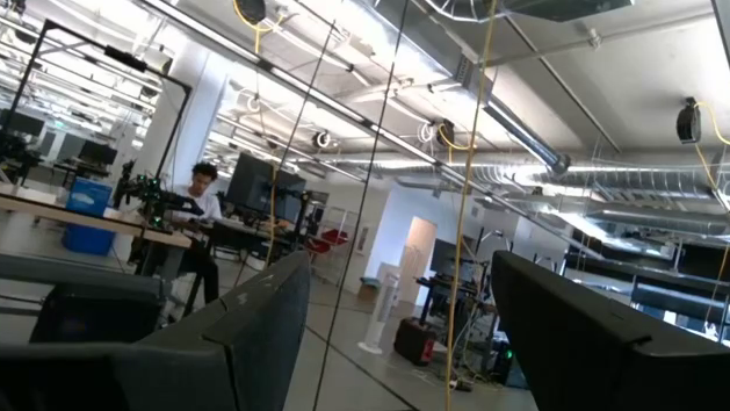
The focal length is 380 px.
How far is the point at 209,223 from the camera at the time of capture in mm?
2809

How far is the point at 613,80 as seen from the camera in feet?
9.789

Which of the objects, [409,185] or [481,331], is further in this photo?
[409,185]

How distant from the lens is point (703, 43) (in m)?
2.407

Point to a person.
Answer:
[200, 200]

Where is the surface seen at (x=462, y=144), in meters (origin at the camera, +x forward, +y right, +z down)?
(4.745, 1.230, -0.769)

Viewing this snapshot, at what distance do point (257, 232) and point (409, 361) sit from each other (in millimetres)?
2231

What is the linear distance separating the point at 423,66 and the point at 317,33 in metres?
1.109

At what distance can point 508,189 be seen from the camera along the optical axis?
16.744ft

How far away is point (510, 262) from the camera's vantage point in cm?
9.7

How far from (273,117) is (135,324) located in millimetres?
3513

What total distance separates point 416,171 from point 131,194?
379.9 centimetres

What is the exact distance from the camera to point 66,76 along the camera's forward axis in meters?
3.352

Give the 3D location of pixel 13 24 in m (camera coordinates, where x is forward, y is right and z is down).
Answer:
(3.240, -3.022, -1.552)

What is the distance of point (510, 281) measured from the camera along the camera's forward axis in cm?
9.4

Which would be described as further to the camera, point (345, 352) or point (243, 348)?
point (345, 352)

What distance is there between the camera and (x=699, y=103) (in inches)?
114.62

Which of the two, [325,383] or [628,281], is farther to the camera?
[628,281]
